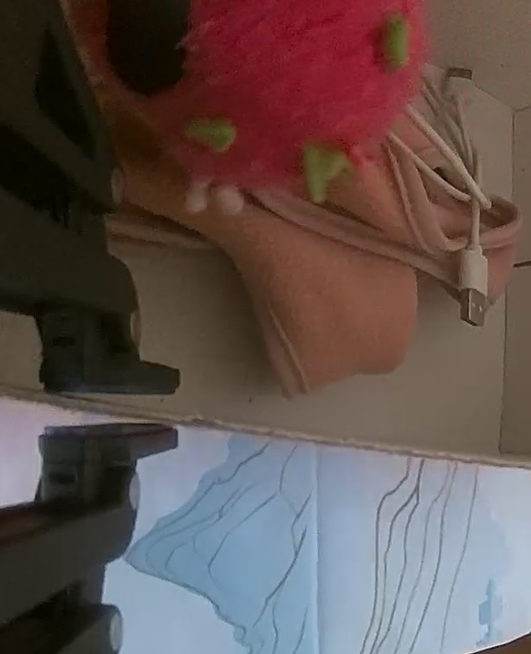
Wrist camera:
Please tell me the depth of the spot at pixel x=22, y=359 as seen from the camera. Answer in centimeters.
About 20.7 centimeters
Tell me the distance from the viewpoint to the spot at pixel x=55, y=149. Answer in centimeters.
About 7.6 centimeters
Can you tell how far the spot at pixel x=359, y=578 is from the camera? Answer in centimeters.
About 28.5 centimeters
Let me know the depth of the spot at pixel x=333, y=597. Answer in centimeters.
About 27.8 centimeters
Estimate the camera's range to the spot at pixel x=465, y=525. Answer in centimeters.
About 32.3 centimeters
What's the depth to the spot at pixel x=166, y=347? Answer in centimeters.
About 23.9 centimeters
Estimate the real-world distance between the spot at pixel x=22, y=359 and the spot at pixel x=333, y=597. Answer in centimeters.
About 17.6 centimeters
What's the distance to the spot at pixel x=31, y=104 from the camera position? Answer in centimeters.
About 7.0 centimeters
